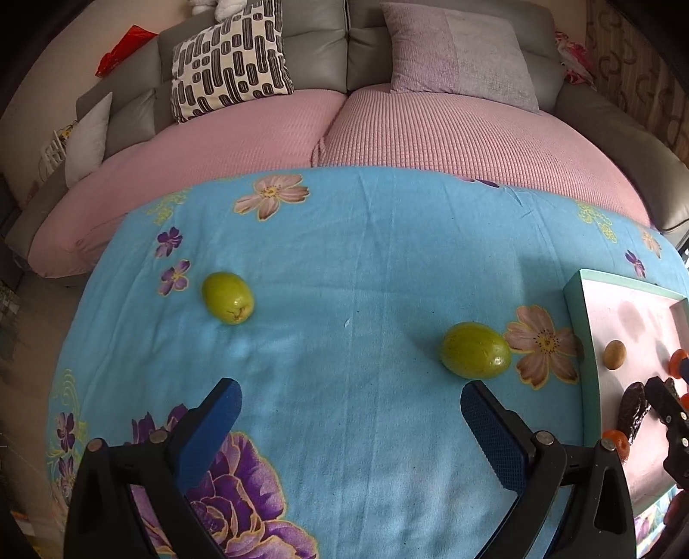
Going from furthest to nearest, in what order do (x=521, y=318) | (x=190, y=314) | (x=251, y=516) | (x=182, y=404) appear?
(x=190, y=314)
(x=521, y=318)
(x=182, y=404)
(x=251, y=516)

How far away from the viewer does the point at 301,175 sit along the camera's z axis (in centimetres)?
28.9

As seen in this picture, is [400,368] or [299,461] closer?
[299,461]

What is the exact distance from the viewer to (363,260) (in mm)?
221

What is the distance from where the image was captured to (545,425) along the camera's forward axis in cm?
13.9

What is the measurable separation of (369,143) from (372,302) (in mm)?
283

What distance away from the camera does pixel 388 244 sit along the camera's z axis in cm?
22.8

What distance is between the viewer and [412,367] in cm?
17.5

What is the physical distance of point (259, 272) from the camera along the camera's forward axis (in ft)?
0.735

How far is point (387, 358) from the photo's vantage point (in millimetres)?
179

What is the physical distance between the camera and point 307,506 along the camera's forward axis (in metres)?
0.129

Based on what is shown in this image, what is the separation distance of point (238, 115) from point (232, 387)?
652 mm

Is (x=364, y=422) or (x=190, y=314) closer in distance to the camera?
(x=364, y=422)

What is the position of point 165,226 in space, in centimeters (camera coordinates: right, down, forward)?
(-23.5, -9.8, 26.9)

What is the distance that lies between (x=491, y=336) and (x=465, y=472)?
0.091 meters

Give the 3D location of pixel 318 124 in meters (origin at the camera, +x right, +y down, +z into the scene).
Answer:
(-0.066, -0.381, 0.464)

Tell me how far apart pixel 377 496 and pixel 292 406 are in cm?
8.3
